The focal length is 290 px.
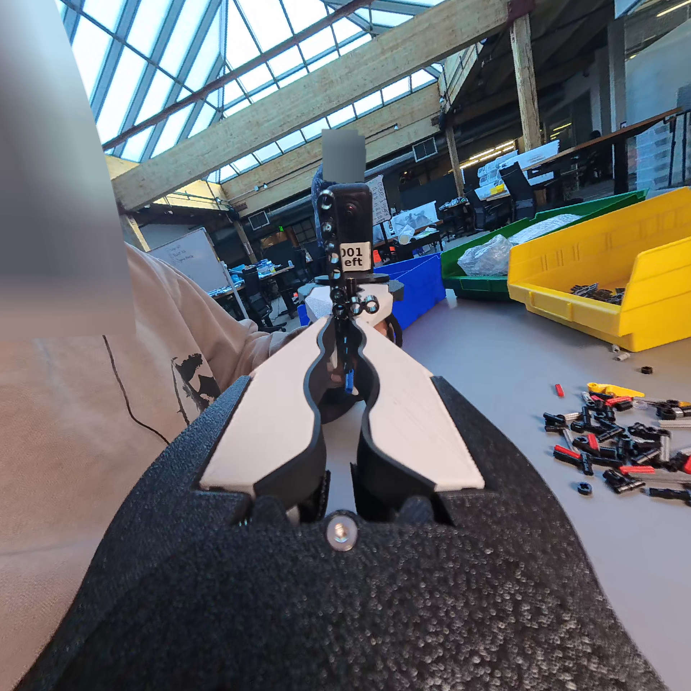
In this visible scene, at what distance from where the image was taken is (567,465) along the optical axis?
0.672 ft

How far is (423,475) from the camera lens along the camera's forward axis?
0.065 meters

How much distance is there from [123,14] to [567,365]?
632.5 cm

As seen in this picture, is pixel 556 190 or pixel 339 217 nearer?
pixel 339 217

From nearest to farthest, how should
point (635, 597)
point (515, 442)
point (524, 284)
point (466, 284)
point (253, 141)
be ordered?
point (635, 597) < point (515, 442) < point (524, 284) < point (466, 284) < point (253, 141)

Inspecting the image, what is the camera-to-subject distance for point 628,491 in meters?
0.175

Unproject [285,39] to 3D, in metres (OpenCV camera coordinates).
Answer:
(-0.871, -4.418, 4.189)

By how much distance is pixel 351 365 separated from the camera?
0.487ft

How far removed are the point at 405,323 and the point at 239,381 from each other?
508mm

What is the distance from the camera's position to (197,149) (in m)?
4.777

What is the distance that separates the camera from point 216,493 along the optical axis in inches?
2.44

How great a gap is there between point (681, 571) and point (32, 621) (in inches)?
12.74

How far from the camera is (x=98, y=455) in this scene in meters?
0.213

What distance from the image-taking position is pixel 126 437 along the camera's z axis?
23.5 cm

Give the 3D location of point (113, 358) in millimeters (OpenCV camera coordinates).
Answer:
(-201, 11, 250)

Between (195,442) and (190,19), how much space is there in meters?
6.708

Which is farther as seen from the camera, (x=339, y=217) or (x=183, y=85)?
(x=183, y=85)
